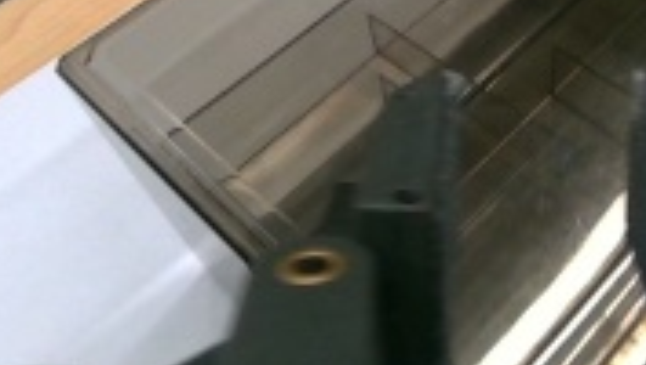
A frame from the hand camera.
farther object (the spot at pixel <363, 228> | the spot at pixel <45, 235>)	spot at pixel <45, 235>
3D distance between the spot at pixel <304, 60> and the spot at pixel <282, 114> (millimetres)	17
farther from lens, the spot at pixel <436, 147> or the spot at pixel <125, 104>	spot at pixel <125, 104>
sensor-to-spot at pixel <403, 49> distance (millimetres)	256
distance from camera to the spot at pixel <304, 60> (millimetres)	234
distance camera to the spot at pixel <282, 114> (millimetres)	238
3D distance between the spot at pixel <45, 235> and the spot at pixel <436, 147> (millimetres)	229
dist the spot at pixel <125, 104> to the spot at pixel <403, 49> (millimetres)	109
